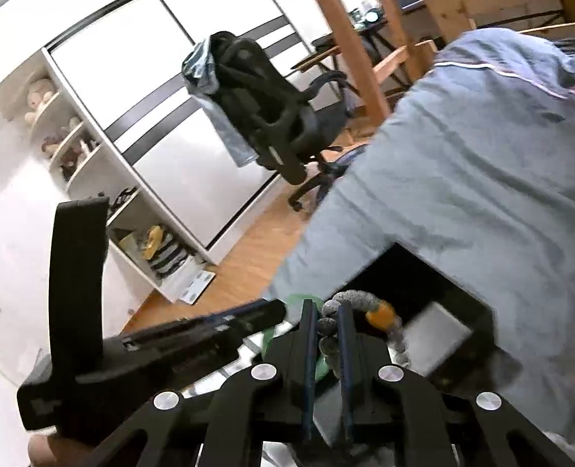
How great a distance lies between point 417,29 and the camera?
4.866 feet

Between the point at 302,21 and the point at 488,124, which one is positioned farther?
the point at 302,21

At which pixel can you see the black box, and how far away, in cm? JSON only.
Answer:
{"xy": [436, 315], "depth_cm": 26.0}

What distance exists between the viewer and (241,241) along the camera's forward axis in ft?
6.909

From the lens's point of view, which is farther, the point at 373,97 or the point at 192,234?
the point at 192,234

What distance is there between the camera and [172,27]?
178.2cm

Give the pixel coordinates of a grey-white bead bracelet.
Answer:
(355, 301)

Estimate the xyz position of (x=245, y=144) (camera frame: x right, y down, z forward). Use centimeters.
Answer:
(-20.2, -41.5, 142.6)

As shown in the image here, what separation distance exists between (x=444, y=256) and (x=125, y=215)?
7.081ft

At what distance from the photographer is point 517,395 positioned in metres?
0.163

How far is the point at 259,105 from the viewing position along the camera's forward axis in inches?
56.32

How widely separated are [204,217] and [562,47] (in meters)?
2.051

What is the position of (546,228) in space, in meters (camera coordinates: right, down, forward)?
(0.238, -0.006, 0.220)

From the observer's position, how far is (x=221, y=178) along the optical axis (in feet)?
6.937

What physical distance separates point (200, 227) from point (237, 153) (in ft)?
2.597

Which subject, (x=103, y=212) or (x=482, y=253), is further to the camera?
(x=482, y=253)

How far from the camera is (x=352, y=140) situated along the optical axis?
2.183 m

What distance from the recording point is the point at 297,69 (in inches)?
75.10

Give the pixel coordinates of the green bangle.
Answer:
(296, 302)

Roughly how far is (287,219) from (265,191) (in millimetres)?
456
